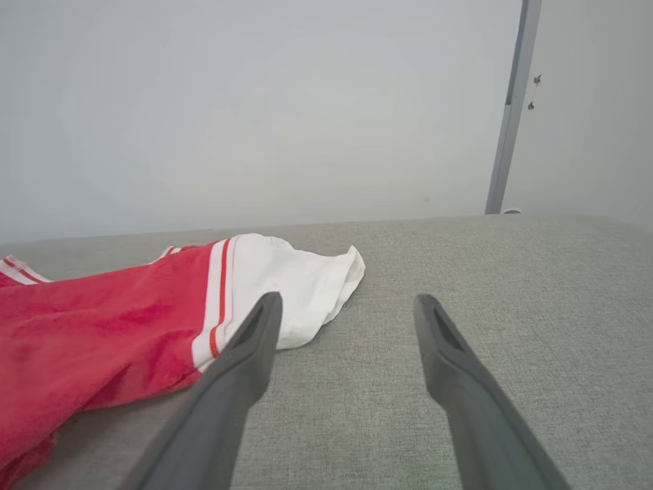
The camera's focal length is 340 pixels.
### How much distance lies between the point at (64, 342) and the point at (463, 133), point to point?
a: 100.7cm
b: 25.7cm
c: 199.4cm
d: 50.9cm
d

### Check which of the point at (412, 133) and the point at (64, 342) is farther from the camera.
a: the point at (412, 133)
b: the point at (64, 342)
a

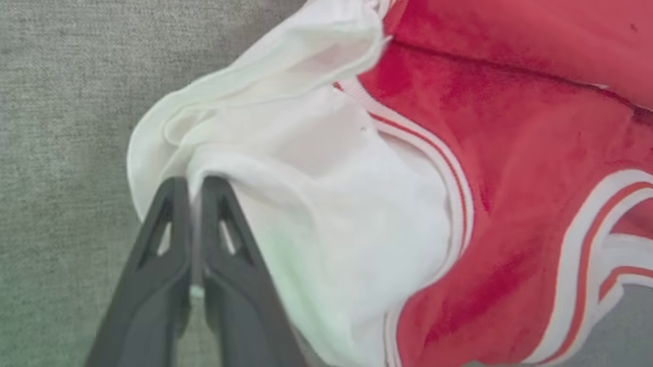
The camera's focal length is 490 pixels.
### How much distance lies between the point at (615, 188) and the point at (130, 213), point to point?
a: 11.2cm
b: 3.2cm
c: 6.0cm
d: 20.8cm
d

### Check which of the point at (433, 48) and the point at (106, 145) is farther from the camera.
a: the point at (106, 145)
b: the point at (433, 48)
b

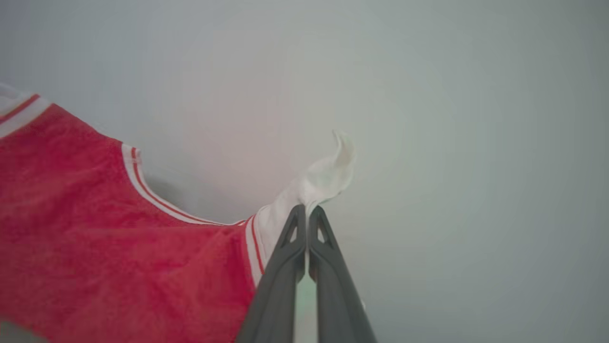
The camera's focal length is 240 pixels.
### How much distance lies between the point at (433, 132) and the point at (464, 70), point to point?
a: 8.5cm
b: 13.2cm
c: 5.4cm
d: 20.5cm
c

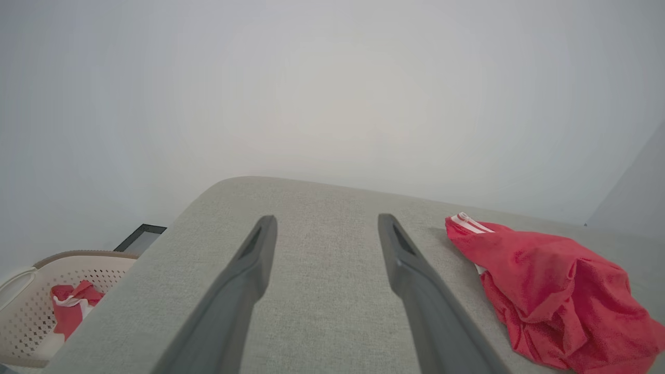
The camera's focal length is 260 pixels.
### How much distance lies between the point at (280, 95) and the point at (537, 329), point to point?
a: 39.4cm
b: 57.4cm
b

